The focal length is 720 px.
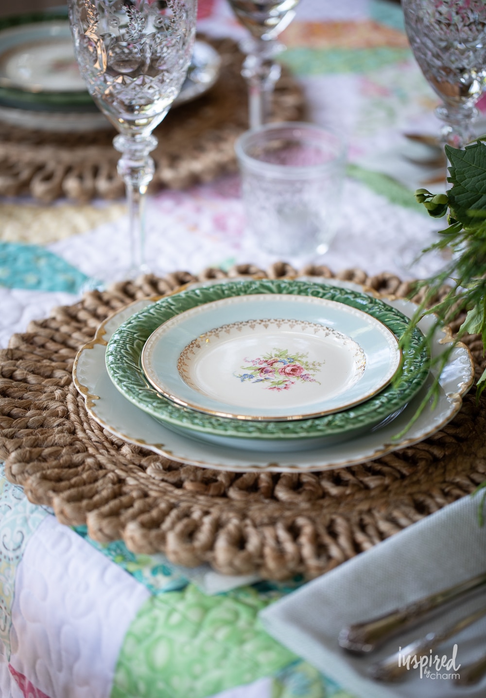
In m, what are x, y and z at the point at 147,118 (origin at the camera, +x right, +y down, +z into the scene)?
(-0.09, -0.21, 0.65)

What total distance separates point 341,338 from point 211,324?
0.09m

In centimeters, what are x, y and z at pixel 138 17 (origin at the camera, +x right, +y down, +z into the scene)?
(-9, -27, 59)

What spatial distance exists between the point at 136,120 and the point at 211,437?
0.36 m

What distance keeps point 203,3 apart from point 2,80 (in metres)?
0.72

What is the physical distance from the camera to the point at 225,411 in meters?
0.41

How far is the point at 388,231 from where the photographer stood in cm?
83

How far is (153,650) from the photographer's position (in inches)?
14.4

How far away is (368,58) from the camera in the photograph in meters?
1.26

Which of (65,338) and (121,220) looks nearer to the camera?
(65,338)

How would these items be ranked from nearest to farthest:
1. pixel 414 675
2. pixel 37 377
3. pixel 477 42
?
pixel 414 675, pixel 37 377, pixel 477 42

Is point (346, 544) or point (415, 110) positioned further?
point (415, 110)

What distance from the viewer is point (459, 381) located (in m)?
0.46

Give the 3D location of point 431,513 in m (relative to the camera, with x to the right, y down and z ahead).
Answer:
(0.11, 0.09, 0.40)

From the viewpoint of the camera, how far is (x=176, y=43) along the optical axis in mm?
612

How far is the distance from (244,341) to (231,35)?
40.3 inches

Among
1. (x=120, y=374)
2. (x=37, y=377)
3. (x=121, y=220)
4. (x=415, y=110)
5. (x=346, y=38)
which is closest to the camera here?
(x=120, y=374)

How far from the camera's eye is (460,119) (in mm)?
694

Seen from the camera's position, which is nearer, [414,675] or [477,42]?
[414,675]

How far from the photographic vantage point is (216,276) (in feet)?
2.00

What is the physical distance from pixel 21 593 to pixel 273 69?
0.72 metres

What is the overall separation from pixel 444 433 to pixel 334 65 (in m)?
0.96

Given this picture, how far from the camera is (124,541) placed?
15.7 inches
